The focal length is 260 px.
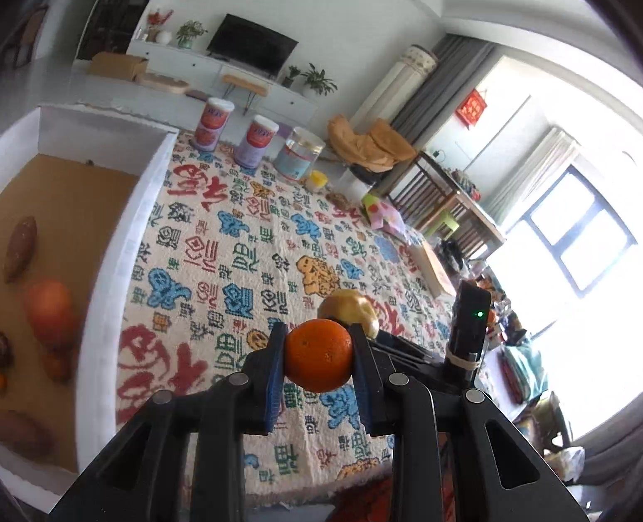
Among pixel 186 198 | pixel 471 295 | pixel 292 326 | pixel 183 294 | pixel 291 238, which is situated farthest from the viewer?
pixel 291 238

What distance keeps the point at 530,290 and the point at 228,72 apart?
169.84 inches

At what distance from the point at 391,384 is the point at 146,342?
265 millimetres

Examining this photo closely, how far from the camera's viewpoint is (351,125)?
2.70 metres

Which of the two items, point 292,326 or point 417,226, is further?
point 417,226

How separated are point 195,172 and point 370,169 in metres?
1.81

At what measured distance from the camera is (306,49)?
2.10 metres

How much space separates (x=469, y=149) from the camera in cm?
246.7

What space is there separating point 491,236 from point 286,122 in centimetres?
293.1

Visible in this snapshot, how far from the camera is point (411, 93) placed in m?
2.37

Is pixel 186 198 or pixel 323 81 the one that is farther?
pixel 323 81

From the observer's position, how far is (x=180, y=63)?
175.9 centimetres

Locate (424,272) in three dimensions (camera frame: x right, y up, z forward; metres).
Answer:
(0.316, -0.035, 0.740)

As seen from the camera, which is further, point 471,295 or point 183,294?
point 183,294

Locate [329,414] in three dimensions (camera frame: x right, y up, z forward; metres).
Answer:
(0.012, -0.202, 0.294)

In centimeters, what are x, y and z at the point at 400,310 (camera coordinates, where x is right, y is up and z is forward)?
(17.8, -11.0, 54.8)

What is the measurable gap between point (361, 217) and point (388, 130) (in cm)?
213.0

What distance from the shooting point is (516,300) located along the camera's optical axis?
2560 mm

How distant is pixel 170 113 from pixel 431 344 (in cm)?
222.7

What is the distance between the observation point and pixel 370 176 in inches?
26.54

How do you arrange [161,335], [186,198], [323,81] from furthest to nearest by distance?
[323,81], [186,198], [161,335]

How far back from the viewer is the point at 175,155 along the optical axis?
443mm

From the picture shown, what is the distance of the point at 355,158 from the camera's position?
1.98 metres
